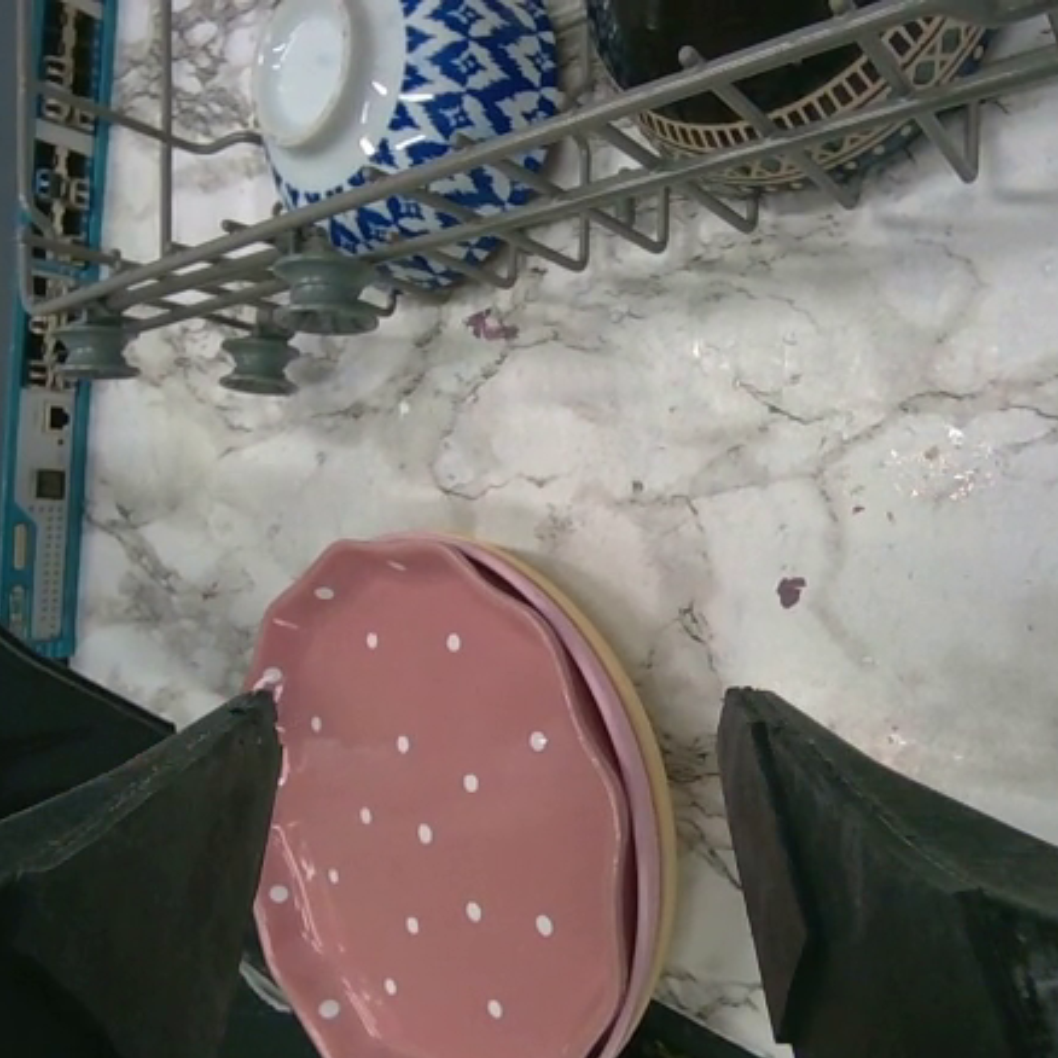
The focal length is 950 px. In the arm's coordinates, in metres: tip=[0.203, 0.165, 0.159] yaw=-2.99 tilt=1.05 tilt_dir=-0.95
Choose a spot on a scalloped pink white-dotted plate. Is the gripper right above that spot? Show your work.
Scalloped pink white-dotted plate: pixel (445, 919)
Going straight down, the gripper lands at: (851, 657)
Offset right in the picture ≈ -0.128 m
Offset up in the picture ≈ -0.089 m
Picture right, in the arm's axes = (cos(yaw), sin(yaw)) = (cos(-2.99), sin(-2.99)) = (-0.989, -0.151)
Picture up, in the arm's axes = (-sin(yaw), cos(yaw)) = (0.151, -0.989)
Move = offset right · picture right + offset up · picture up = -0.128 · (-0.989, -0.151) + (-0.089) · (0.151, -0.989) = (0.113, 0.107) m
Goal = tip + move = (0.203, 0.165) + (0.113, 0.107) = (0.316, 0.272) m
Distance to move = √(0.113² + 0.107²) = 0.156 m
Lined up (within 0.02 m)? 0.156 ≥ 0.02, so no
